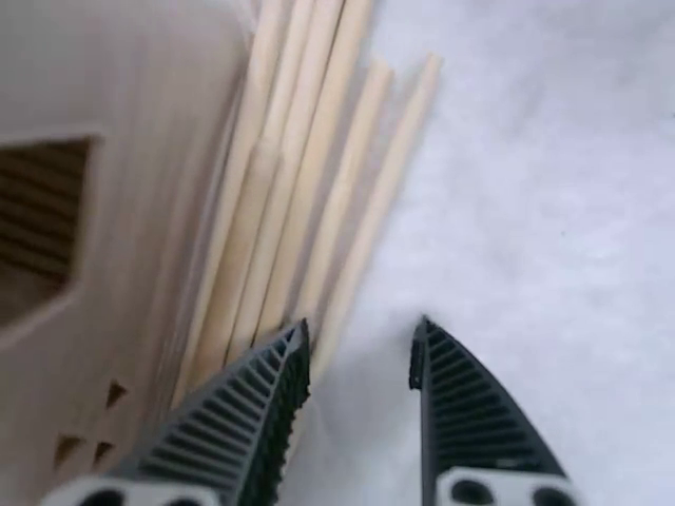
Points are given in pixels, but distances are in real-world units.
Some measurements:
Euclidean pixel (x=645, y=266)–pixel (x=471, y=92):
61 millimeters
pixel (x=471, y=92) depth from viewpoint:
110 millimeters
which nearer pixel (x=189, y=459) or pixel (x=645, y=266):
pixel (x=189, y=459)
